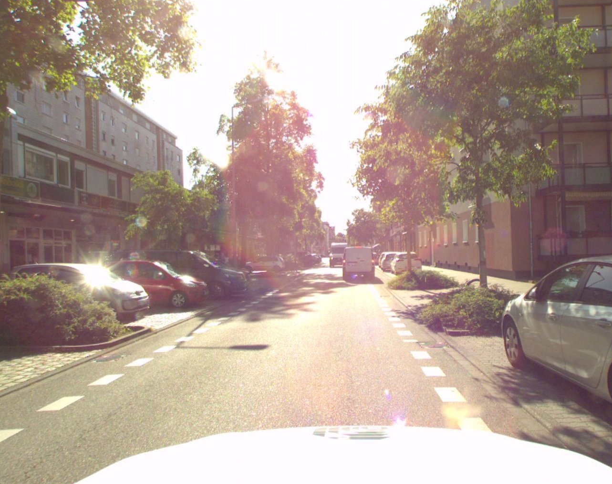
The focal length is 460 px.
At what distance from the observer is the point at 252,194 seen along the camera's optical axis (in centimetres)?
3065

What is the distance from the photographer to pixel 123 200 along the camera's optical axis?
29.9m

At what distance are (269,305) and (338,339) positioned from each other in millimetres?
6952

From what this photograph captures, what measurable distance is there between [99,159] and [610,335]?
2799 centimetres

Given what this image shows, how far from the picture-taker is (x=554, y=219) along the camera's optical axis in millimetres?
19763

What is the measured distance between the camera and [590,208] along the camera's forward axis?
773 inches

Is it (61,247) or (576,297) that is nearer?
(576,297)

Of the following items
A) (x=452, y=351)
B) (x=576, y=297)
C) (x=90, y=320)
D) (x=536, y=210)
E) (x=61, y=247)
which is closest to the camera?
(x=576, y=297)

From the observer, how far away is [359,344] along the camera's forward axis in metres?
7.62

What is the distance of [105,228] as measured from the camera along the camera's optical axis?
84.2ft

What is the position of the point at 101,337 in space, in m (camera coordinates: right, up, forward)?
(-4.05, -1.89, 9.62)

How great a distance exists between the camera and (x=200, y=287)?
15.5 metres

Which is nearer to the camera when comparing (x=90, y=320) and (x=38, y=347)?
(x=38, y=347)

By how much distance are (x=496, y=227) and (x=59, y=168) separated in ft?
72.4

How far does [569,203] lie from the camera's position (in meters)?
19.7

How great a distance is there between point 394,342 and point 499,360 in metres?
2.04

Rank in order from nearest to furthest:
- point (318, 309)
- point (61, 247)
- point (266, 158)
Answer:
point (318, 309) < point (61, 247) < point (266, 158)

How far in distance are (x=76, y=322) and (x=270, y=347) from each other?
430 centimetres

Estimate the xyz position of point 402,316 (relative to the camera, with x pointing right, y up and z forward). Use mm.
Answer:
(2389, -1810, 11135)

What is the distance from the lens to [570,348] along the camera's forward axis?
4231 mm

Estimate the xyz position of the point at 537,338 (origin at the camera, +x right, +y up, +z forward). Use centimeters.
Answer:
(267, -109, 507)

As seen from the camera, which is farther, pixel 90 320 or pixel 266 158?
pixel 266 158

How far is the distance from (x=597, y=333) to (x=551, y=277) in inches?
52.0
